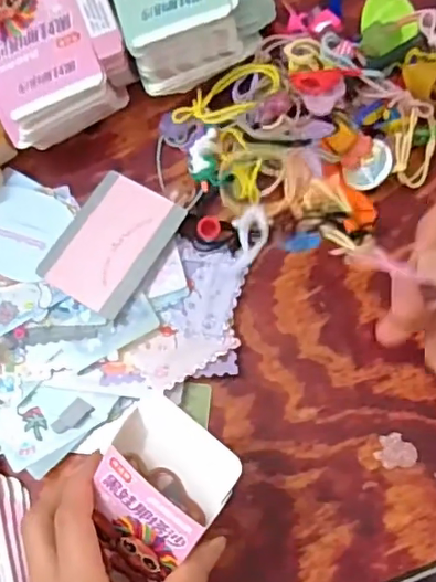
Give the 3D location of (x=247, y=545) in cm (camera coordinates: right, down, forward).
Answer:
(1.9, 15.7, 37.6)

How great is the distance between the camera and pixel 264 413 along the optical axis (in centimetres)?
39.6

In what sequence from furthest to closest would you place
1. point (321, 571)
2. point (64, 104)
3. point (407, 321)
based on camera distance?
1. point (64, 104)
2. point (321, 571)
3. point (407, 321)

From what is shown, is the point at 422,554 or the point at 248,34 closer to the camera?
the point at 422,554

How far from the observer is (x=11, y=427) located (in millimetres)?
393

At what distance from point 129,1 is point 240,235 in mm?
157

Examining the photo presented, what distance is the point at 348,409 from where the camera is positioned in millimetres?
393

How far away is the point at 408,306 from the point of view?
0.310m

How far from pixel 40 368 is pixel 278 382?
15.3 cm

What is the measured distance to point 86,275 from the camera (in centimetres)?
40.9

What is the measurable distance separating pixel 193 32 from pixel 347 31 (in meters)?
0.107

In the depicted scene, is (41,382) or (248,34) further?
(248,34)

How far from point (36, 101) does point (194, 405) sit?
214 mm

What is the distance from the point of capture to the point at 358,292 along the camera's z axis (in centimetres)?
41.0

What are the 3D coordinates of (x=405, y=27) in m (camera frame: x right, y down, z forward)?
(0.113, -0.158, 0.424)

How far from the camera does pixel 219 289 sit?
41.0 cm

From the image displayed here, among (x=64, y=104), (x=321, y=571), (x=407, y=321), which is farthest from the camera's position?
(x=64, y=104)

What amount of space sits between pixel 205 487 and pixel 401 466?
0.437 feet

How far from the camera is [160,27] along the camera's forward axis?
40.2 centimetres

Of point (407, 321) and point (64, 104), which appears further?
point (64, 104)

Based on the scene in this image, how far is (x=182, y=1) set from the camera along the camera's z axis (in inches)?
16.05

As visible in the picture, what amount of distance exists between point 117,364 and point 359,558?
187 mm

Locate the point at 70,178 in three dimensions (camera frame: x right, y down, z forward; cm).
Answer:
(-10.3, -7.6, 44.6)
